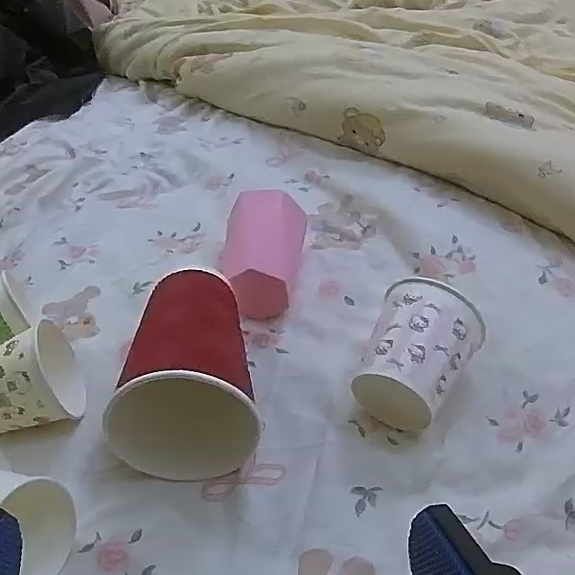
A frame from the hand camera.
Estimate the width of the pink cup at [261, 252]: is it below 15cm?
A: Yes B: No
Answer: A
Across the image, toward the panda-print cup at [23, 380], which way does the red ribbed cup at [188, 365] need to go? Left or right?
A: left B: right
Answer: A
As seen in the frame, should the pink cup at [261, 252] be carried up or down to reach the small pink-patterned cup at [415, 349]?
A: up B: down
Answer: B
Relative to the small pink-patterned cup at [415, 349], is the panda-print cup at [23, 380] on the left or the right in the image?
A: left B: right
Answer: A
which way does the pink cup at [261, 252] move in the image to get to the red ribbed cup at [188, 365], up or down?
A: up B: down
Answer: B
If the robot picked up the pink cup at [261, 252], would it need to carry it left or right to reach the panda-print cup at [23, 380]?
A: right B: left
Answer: B
